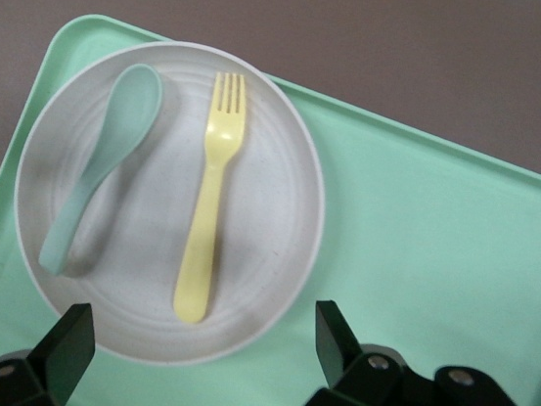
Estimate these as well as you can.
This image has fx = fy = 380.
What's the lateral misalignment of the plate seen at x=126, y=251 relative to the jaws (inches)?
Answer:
2.3 in to the left.
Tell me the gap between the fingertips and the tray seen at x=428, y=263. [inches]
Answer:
About 5.7 in.
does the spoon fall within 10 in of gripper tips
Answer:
Yes.
